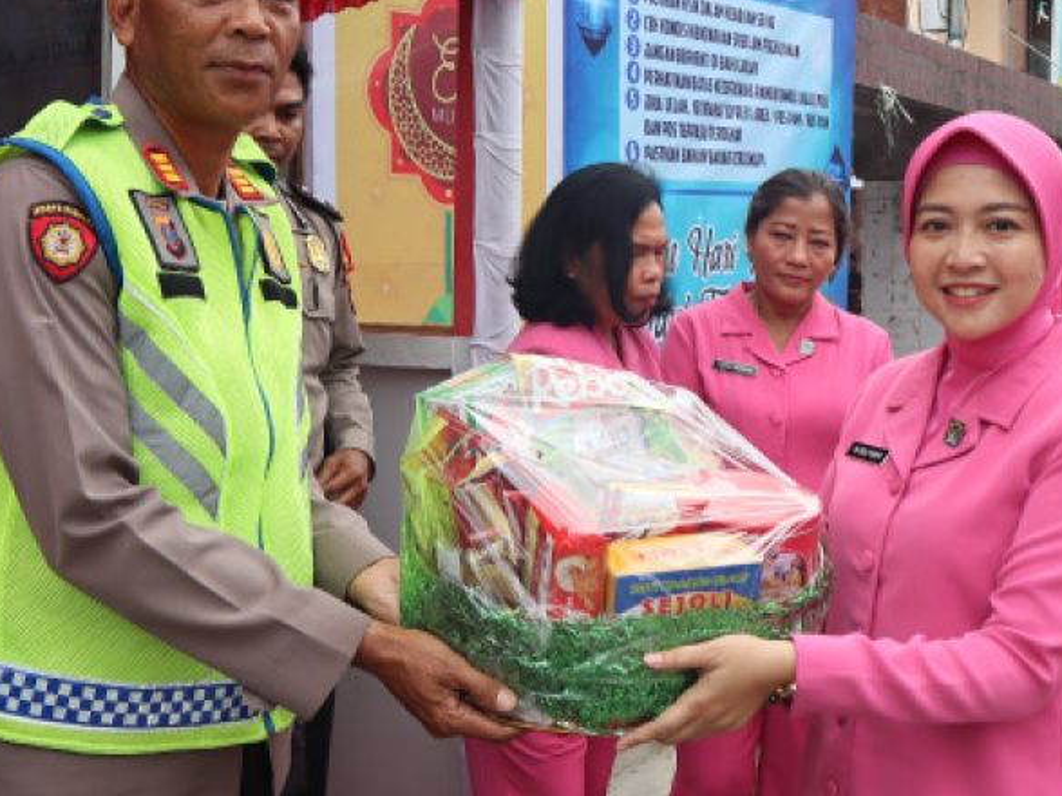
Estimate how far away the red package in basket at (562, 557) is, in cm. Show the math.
Edge pixels: (544, 504), (545, 612)
True span: about 12.8 cm
Apparent span = sqrt((545 - 544)^2 + (612 - 504)^2) = 108 px
Focal length: about 1360 px
Depth = focal length * true span / apparent span = 1360 * 12.8 / 108 = 161.2 cm
